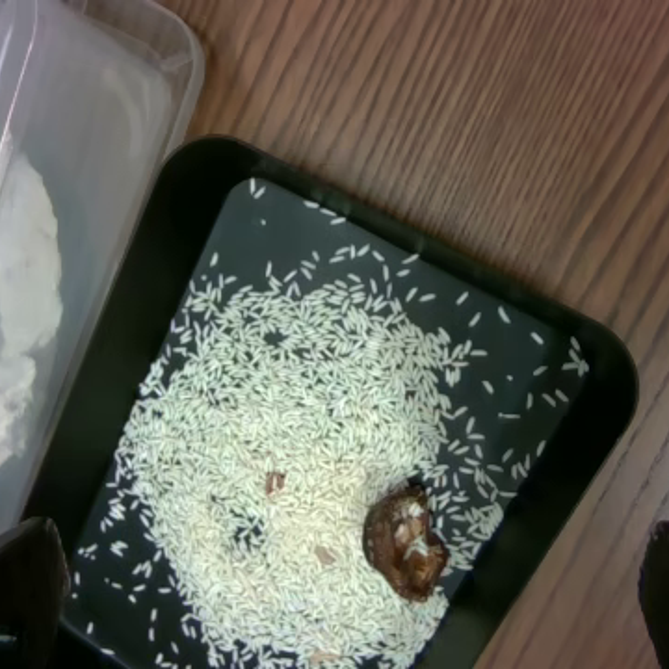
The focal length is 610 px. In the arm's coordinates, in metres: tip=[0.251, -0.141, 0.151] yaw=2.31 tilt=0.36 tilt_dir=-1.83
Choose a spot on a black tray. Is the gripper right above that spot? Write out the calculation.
Black tray: pixel (212, 177)
Spot straight below the gripper: (428, 368)
Offset right in the picture ≈ -0.088 m
Offset up in the picture ≈ 0.077 m
Picture right, in the arm's axes = (cos(yaw), sin(yaw)) = (cos(2.31), sin(2.31)) = (-0.674, 0.739)
Picture up, in the arm's axes = (-sin(yaw), cos(yaw)) = (-0.739, -0.674)
Move = offset right × picture right + offset up × picture up = -0.088 × (-0.674, 0.739) + 0.077 × (-0.739, -0.674) = (0.002, -0.117) m
New position = tip + move = (0.251, -0.141) + (0.002, -0.117) = (0.253, -0.258) m
Distance to move = √(0.002² + (-0.117)²) = 0.117 m
Lined up (within 0.02 m)? 0.117 ≥ 0.02, so no
